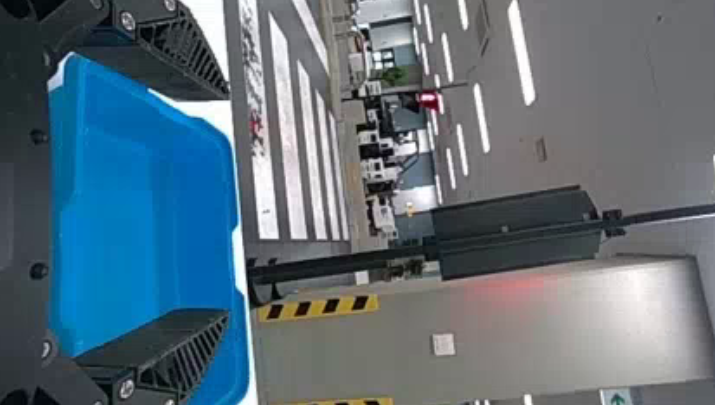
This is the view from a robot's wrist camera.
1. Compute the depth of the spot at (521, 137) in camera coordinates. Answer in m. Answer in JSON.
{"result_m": 4.82}
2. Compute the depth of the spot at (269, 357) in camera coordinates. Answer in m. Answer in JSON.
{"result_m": 2.45}
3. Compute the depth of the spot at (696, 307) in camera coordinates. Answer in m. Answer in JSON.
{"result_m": 2.12}
